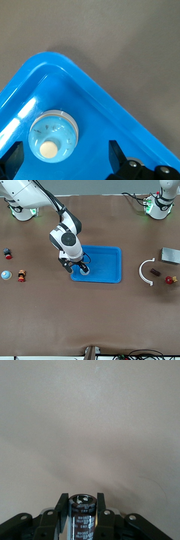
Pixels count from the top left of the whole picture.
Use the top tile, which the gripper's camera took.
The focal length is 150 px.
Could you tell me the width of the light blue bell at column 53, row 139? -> About 58 mm.
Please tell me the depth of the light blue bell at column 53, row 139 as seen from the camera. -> About 162 mm.
